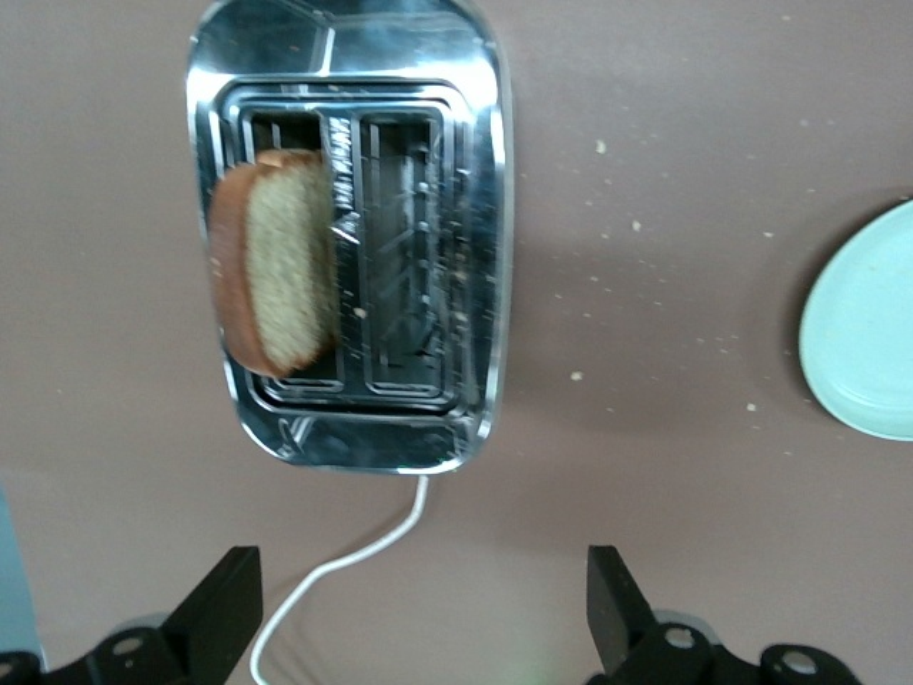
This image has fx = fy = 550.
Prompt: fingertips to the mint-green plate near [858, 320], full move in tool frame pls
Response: right 0.319 m, up 0.061 m, forward 0.269 m

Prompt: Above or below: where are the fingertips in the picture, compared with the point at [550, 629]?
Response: above

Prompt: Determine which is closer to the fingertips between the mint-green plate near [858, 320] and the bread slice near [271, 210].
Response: the bread slice

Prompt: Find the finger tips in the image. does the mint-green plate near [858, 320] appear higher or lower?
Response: higher

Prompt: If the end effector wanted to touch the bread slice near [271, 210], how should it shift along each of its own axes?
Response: left 0.074 m, up 0.116 m, forward 0.093 m

